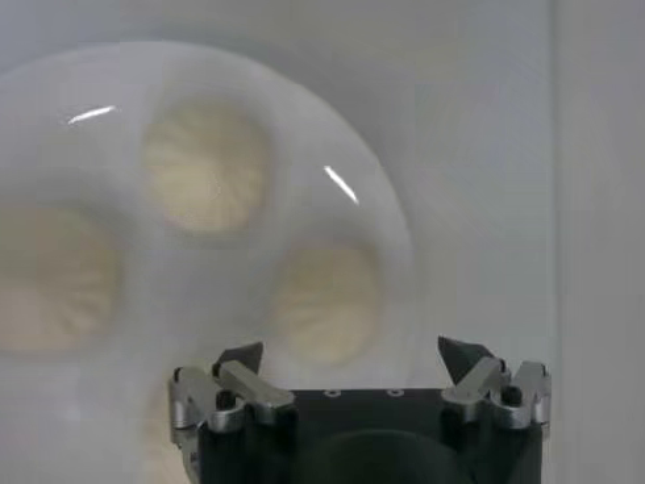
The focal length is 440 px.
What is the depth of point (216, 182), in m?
0.28
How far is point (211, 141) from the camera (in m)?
0.28
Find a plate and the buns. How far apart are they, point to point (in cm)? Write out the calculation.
Plate: at (28, 393), depth ≈ 23.9 cm
Buns: at (207, 165), depth ≈ 28.3 cm
Offset in the image plane ≈ 16.2 cm
Depth offset = 28.3 - 23.9 = 4.4 cm
Distance = √(offset in the image plane² + depth offset²) = √(16.2² + 4.4²) = 16.8 cm
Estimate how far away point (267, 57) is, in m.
0.31
